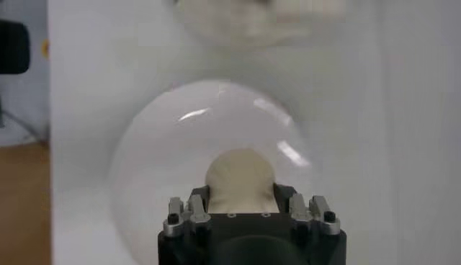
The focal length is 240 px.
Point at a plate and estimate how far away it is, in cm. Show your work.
Pixel: (159, 165)
Endpoints: (112, 199), (292, 120)
Apparent size = sqrt((292 - 112)^2 + (199 - 120)^2) = 197 px
Real size: about 29.8 cm
Distance from the camera = focal length * real size / apparent size = 240 * 29.8 / 197 = 36.3 cm
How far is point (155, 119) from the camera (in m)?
0.346
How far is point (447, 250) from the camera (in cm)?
49.0
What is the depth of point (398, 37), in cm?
49.5
